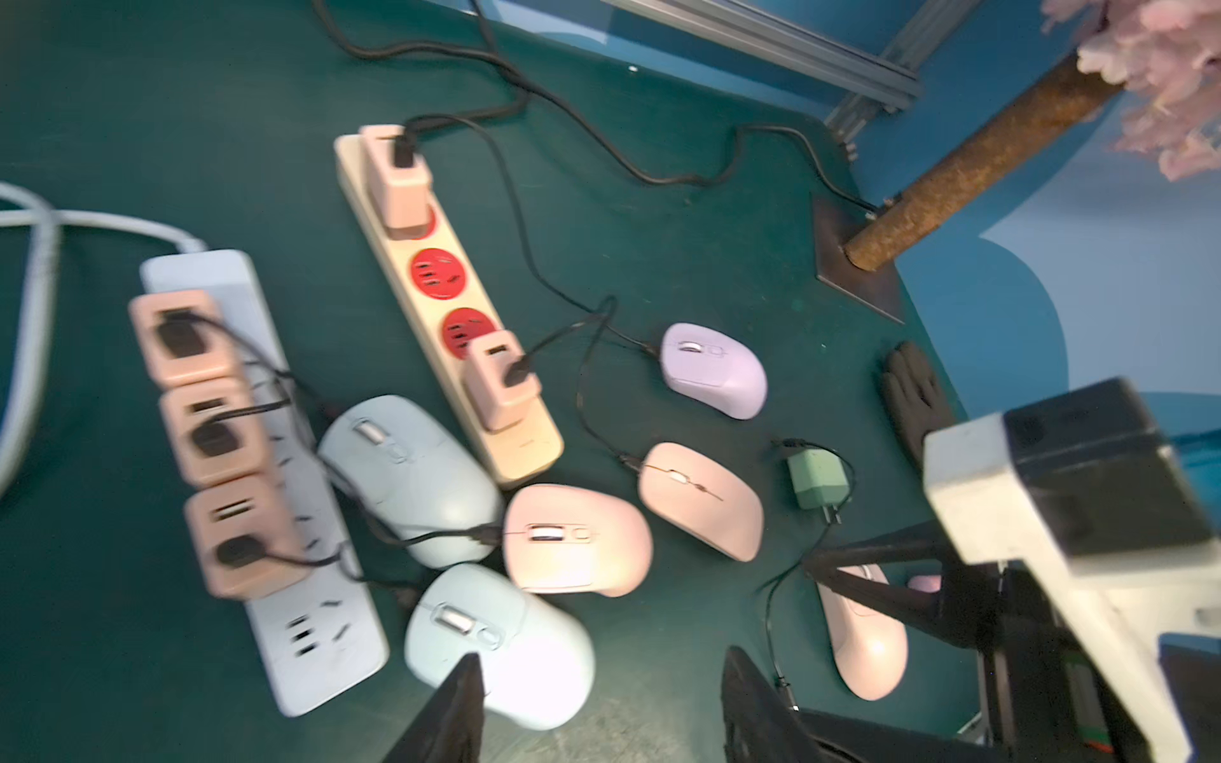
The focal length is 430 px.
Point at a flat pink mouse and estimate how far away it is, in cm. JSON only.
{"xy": [704, 498], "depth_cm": 30.8}
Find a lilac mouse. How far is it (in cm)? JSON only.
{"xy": [717, 369], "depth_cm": 34.5}
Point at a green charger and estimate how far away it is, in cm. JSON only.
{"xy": [816, 475], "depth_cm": 35.8}
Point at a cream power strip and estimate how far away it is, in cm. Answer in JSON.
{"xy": [449, 310], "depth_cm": 27.3}
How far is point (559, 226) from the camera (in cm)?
36.8
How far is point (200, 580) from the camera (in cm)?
20.9
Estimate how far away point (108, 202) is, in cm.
24.6
